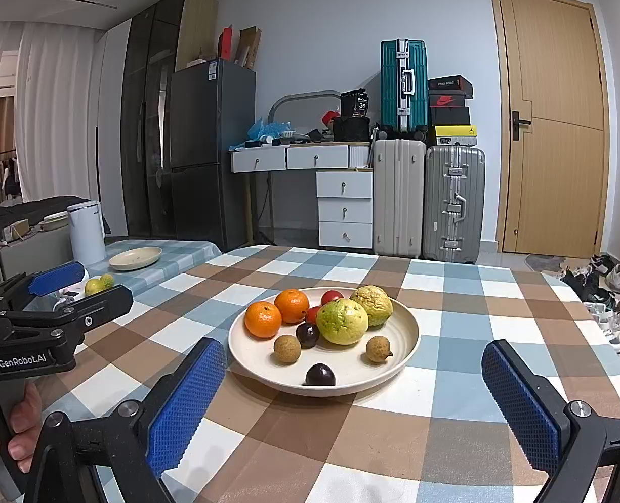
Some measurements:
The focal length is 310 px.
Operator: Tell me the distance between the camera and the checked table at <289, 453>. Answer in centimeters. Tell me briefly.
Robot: Estimated at 19 cm.
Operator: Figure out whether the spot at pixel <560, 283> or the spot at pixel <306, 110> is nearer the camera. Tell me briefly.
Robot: Closer: the spot at pixel <560, 283>
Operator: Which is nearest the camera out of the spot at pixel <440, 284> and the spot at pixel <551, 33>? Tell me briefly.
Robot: The spot at pixel <440, 284>.
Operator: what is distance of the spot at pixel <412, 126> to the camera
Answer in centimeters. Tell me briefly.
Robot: Somewhere near 165 cm.
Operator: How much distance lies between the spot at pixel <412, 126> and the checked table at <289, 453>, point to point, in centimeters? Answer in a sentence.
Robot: The distance is about 182 cm.
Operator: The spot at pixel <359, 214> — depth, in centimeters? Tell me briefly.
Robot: Approximately 187 cm.
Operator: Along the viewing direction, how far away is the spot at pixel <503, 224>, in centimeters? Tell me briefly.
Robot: Looks like 199 cm.
